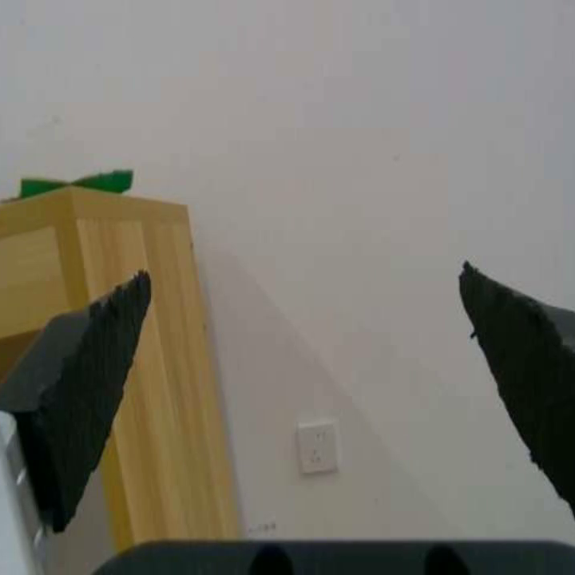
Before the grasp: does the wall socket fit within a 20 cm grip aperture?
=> Yes.
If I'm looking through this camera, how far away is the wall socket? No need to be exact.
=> 86 cm.
